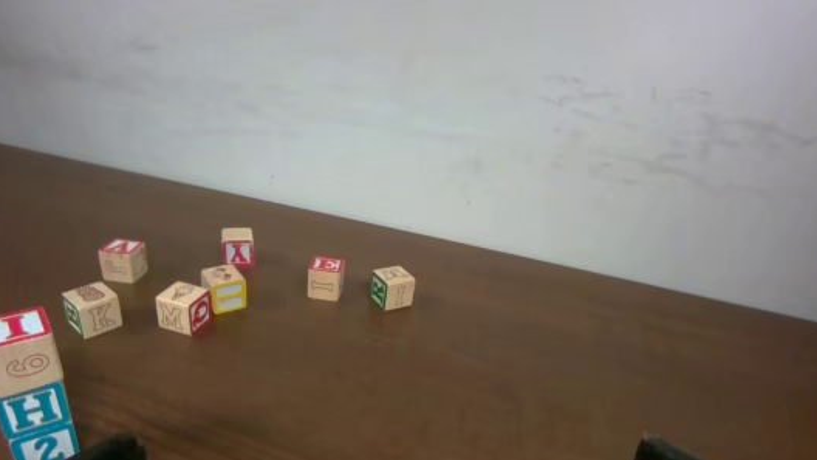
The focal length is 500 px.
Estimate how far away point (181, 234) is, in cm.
57.2
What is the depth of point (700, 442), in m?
0.367
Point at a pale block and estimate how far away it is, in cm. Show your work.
Pixel: (92, 308)
Edges: (66, 318), (118, 301)
Size in the image = √((118 - 66)² + (318 - 301)²) = 55 px
Physical size ≈ 4.1 cm
Distance from the camera = focal length · physical size / size in the image = 500 · 4.1 / 55 = 37.3 cm
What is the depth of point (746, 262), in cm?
55.7
